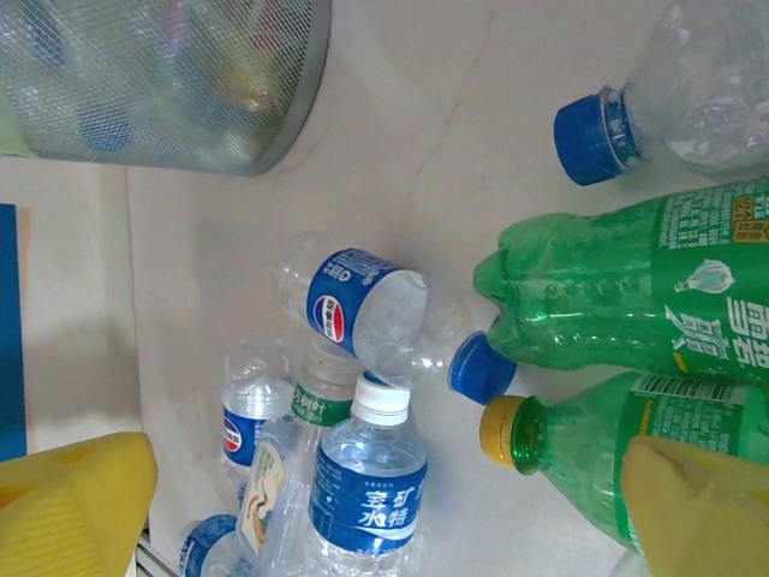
Q: When rendering a z-buffer whose values increase with distance from the camera, which has the larger value, the Pepsi-labelled bottle at pixel column 361, row 313 or the green bottles at pixel column 637, row 289? Format: JSON
A: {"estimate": "the Pepsi-labelled bottle"}
Q: If the white-capped bottle at pixel column 367, row 481 is going to bump into the green bottles at pixel column 637, row 289 by moving sideways, it has to move which way in the picture, right or left? Format: JSON
A: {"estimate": "right"}
Q: Which would survive longer if the image were gradually cropped from the left: the Pepsi-labelled bottle at pixel column 361, row 313 or the green bottles at pixel column 637, row 289? Format: JSON
A: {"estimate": "the green bottles"}
Q: If a fog effect that thickens with distance were added to this image, which of the green bottles at pixel column 637, row 289 or the white-capped bottle at pixel column 367, row 481 would look more washed out? Format: JSON
A: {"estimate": "the white-capped bottle"}
